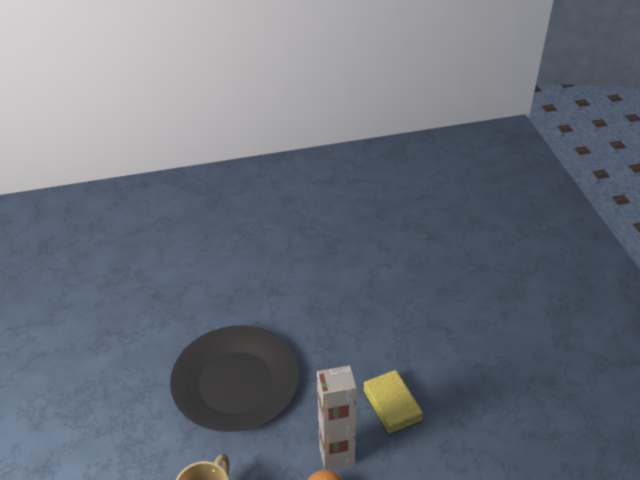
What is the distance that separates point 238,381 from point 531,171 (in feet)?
2.76

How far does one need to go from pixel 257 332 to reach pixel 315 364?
121 millimetres

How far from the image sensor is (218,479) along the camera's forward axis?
1.12 m

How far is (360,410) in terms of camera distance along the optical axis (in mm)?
1279

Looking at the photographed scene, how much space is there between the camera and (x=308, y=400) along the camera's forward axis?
1295mm

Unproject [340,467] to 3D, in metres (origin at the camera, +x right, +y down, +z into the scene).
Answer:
(0.032, 0.359, 1.203)

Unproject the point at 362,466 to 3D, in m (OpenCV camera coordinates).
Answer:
(0.067, 0.358, 1.205)

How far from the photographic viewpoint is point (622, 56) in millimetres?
3453

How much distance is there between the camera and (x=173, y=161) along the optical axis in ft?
5.71

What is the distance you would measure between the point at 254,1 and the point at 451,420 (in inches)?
34.97

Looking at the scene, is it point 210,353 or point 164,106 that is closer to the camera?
point 210,353

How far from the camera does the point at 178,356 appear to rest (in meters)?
1.34

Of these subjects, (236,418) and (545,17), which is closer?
(236,418)

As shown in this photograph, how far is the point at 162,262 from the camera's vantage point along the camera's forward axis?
1536mm

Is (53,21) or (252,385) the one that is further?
(53,21)

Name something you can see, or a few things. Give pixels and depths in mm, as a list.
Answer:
- plate (234,378): 1325 mm
- sponge (392,402): 1253 mm

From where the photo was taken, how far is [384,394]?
4.149ft

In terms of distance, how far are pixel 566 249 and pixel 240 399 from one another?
28.59 inches
